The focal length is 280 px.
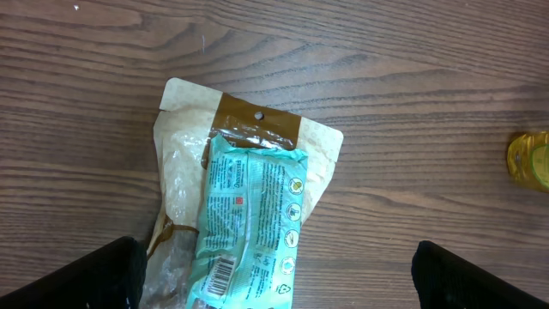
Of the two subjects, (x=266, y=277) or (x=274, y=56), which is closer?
(x=266, y=277)

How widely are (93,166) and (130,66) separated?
84 millimetres

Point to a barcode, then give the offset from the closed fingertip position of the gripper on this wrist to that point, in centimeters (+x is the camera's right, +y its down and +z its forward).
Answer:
[224,275], offset (-3.5, 5.1, 10.1)

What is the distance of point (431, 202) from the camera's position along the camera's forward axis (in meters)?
0.277

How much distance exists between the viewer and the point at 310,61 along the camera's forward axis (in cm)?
23.7

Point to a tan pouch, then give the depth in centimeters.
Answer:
(184, 163), 20.7 centimeters

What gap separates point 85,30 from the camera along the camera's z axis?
20.5 cm

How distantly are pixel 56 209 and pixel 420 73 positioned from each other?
333 millimetres

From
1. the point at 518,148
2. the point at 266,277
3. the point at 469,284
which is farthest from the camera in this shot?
the point at 518,148

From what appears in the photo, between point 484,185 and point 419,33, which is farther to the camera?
point 484,185

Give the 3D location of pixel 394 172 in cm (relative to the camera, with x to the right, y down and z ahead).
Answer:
(11.3, 1.7, 26.5)

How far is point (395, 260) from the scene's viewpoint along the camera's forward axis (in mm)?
280

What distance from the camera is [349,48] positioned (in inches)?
9.49

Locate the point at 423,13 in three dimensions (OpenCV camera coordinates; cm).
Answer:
(13.3, -12.8, 24.8)

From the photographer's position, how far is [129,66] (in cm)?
21.4

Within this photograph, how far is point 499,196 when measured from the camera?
0.953 ft

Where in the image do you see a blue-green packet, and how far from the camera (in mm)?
(250, 215), 201 mm

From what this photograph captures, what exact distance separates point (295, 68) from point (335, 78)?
3.7 centimetres

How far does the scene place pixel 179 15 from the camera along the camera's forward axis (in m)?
0.215

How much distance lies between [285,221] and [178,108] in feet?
0.391
